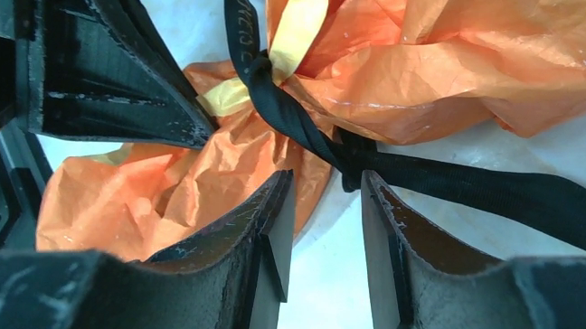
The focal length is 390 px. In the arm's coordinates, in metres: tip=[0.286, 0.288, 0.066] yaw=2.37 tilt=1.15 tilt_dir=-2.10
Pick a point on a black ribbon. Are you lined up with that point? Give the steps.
Black ribbon: at (542, 200)
Going straight down, the gripper lands at: (374, 187)
Error right in the image ≈ 0.073 m
Error up in the image ≈ -0.007 m
Image right, in the arm's axes = (cos(yaw), sin(yaw)) = (cos(2.37), sin(2.37)) = (-0.717, 0.697)
Image up, in the arm's axes = (-sin(yaw), cos(yaw)) = (-0.697, -0.717)
Move = error right × image right + error up × image up = 0.073 × (-0.717, 0.697) + (-0.007) × (-0.697, -0.717) = (-0.047, 0.056) m
Target = tip + move = (0.286, 0.288) + (-0.047, 0.056) = (0.239, 0.344) m
Distance to move = √((-0.047)² + 0.056²) = 0.073 m
Lined up (within 0.02 m)? 0.073 ≥ 0.02, so no
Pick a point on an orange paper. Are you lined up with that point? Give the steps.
Orange paper: at (515, 14)
Going straight down, the gripper lands at: (374, 187)
Error right in the image ≈ 0.070 m
Error up in the image ≈ 0.032 m
Image right, in the arm's axes = (cos(yaw), sin(yaw)) = (cos(2.37), sin(2.37)) = (-0.717, 0.697)
Image up, in the arm's axes = (-sin(yaw), cos(yaw)) = (-0.697, -0.717)
Move = error right × image right + error up × image up = 0.070 × (-0.717, 0.697) + 0.032 × (-0.697, -0.717) = (-0.072, 0.026) m
Target = tip + move = (0.286, 0.288) + (-0.072, 0.026) = (0.214, 0.314) m
Distance to move = √((-0.072)² + 0.026²) = 0.077 m
Lined up (within 0.02 m)? 0.077 ≥ 0.02, so no
